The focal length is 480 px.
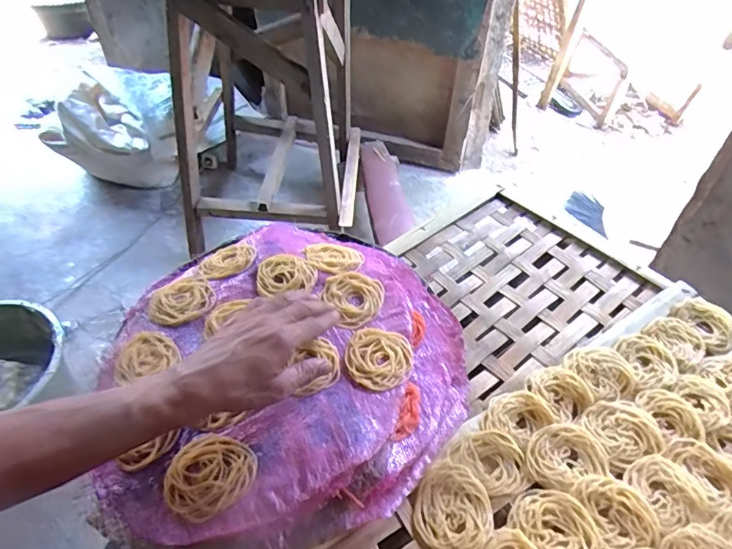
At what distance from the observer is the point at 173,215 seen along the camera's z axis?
1.77m

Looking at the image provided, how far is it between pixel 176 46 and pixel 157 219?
88.7 cm

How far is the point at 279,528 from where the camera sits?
39.2cm

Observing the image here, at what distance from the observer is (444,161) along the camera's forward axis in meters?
1.82

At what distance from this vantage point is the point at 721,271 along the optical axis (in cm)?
100.7

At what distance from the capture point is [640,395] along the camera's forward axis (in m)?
0.50

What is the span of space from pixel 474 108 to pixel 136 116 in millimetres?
1246

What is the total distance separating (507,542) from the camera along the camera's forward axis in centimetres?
41.2

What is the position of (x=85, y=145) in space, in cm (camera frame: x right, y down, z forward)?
(-108.4, -49.7, 186.9)

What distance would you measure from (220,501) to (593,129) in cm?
231.0

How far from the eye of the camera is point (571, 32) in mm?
2077

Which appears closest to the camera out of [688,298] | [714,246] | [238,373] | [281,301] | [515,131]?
[238,373]

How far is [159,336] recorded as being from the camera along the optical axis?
51.5cm

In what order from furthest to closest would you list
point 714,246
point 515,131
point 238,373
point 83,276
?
point 515,131 > point 83,276 > point 714,246 > point 238,373

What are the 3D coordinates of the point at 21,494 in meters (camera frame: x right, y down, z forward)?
(-0.258, 0.165, 0.363)

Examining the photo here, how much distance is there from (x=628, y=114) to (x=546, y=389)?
7.422ft

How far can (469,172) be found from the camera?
1.89m

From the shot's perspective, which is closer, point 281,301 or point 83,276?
point 281,301

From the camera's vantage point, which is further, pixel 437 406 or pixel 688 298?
pixel 688 298

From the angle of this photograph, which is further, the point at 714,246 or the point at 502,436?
the point at 714,246

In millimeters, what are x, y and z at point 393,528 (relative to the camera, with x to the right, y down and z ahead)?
(24, 221, 420)

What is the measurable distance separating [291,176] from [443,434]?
1454 millimetres

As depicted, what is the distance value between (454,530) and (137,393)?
0.946 ft
